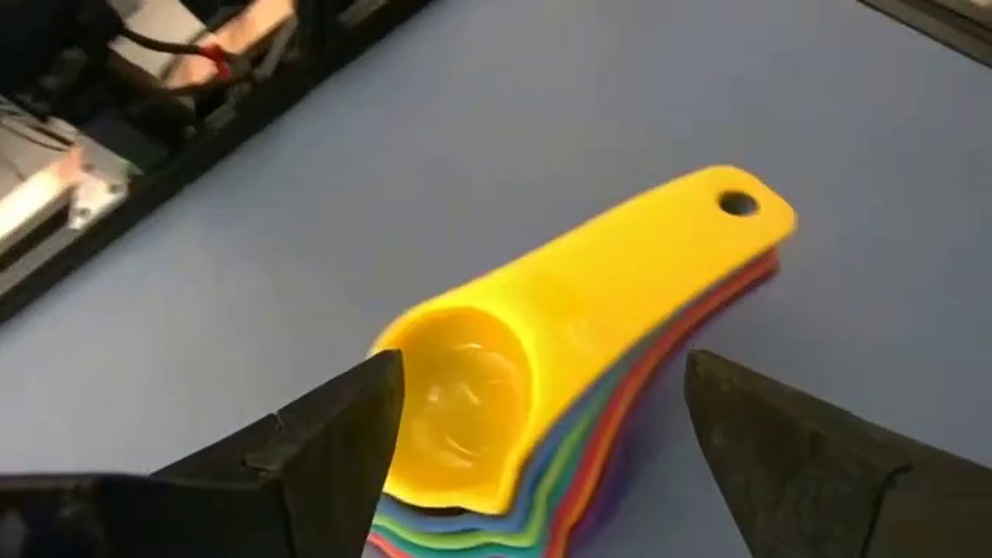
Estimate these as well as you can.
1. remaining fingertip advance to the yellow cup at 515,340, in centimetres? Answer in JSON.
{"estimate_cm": 1.9}
